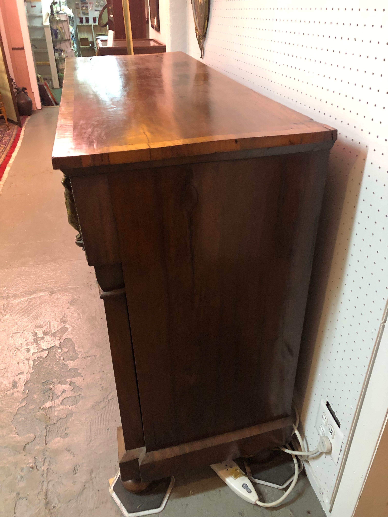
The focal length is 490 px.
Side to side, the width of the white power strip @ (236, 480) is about 49 mm.
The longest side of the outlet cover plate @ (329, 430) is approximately 137 mm.
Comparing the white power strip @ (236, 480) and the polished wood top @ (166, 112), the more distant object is the white power strip.
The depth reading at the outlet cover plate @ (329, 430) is 1048 mm.
